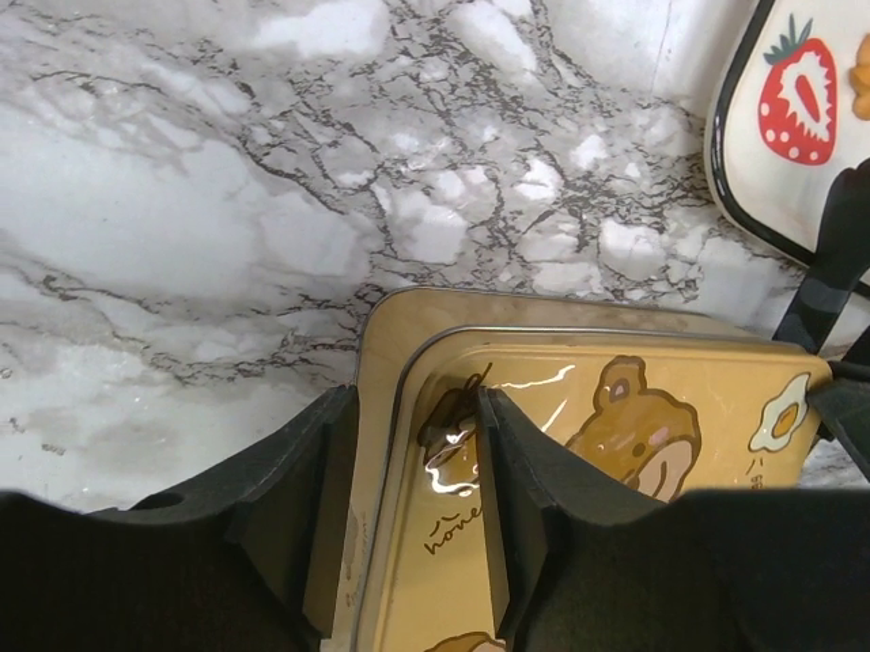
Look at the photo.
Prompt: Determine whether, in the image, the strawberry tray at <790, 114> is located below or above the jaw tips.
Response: above

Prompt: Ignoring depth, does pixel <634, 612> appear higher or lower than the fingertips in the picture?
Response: lower

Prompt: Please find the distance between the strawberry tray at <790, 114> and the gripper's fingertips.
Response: approximately 8.4 inches

